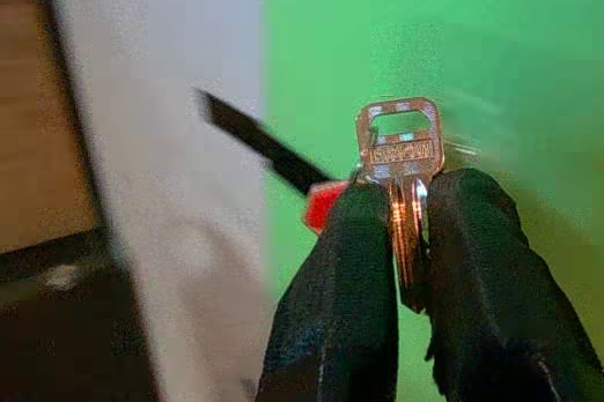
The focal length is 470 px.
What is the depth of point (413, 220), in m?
0.103
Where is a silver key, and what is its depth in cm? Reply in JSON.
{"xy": [399, 161], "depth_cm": 10.7}
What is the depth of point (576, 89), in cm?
8.7
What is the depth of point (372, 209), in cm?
8.4
